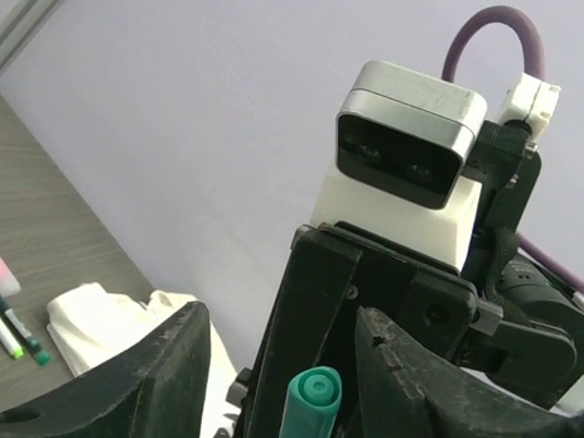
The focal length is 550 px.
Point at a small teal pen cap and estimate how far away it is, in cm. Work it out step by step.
Location: (314, 389)
Edge pixels: (284, 413), (335, 422)
Size in pixels = √((335 − 284)² + (422 − 413)²) = 52 px
Actual size ≈ 1.2 cm
Distance from the camera = focal length × actual size / size in pixels = 550 × 1.2 / 52 = 12.7 cm
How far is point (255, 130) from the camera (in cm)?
70.6
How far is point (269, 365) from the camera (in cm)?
18.3
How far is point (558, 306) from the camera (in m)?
0.269
